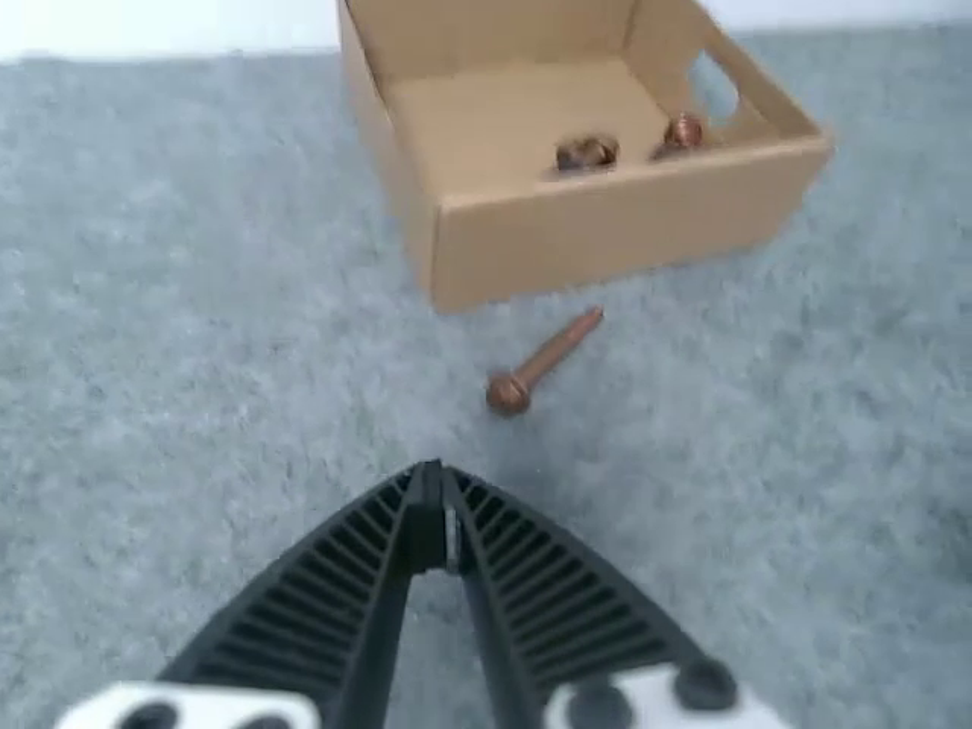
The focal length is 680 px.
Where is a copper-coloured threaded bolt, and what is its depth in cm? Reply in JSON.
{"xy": [582, 152], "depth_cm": 36.0}
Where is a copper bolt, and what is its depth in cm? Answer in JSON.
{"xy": [508, 394], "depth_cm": 27.6}
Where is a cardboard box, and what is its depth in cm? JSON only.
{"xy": [471, 90], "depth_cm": 41.2}
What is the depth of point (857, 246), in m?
0.363
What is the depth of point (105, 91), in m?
0.380
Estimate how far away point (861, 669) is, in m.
0.243
